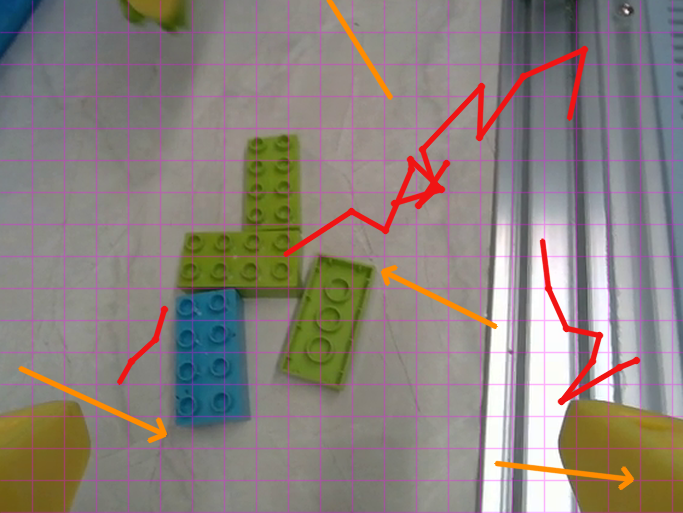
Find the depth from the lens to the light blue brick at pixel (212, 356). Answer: around 22.8 centimetres
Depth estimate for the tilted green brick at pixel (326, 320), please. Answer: around 24.3 centimetres
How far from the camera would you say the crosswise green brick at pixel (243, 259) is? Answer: around 24.6 centimetres
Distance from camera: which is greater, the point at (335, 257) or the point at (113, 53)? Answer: the point at (113, 53)
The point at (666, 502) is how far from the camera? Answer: around 7.0 centimetres
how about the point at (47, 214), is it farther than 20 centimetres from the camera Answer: yes
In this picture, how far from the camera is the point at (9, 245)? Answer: around 28.1 centimetres
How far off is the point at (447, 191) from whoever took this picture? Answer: around 27.6 centimetres
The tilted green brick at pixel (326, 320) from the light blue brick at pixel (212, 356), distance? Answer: around 5.9 centimetres
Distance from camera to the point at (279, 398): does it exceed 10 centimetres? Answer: yes
